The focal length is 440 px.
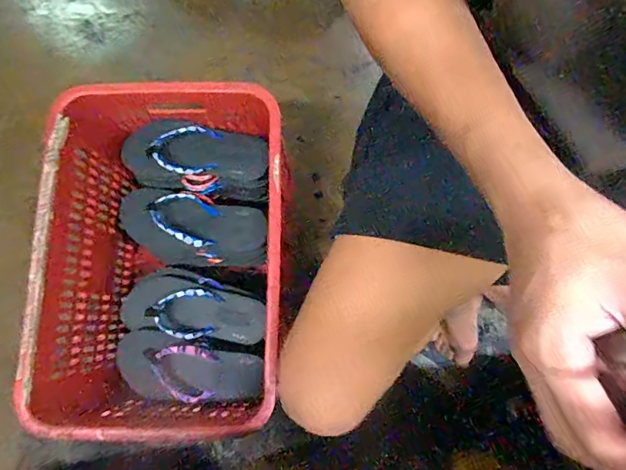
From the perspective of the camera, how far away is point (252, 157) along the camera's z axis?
2.542 feet

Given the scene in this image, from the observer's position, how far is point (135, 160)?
2.546ft

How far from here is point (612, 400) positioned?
187mm

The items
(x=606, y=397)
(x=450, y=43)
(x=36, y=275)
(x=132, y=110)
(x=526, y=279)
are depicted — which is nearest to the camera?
(x=606, y=397)

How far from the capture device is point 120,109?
0.721 metres

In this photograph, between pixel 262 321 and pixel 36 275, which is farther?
pixel 262 321

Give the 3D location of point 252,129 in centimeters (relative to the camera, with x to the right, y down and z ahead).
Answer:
(-10.8, -18.9, 79.3)

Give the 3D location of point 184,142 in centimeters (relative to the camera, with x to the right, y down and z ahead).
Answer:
(-21.8, -15.6, 74.7)

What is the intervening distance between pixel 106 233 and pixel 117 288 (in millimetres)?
100

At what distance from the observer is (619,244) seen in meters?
0.203

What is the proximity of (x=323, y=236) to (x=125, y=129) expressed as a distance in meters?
0.389

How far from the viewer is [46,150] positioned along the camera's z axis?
0.677m

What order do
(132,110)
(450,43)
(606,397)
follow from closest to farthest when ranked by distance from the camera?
(606,397)
(450,43)
(132,110)

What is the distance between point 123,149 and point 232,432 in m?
0.497

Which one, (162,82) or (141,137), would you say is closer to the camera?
(162,82)

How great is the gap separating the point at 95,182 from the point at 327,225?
421 mm

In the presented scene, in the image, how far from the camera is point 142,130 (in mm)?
757

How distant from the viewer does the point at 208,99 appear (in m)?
0.750

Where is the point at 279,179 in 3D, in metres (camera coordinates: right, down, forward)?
(-0.051, -0.084, 0.663)

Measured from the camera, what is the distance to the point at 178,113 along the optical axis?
0.755 metres

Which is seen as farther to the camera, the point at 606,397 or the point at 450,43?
the point at 450,43

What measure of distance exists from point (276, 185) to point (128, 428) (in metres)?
0.405

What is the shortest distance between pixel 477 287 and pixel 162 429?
0.474 meters
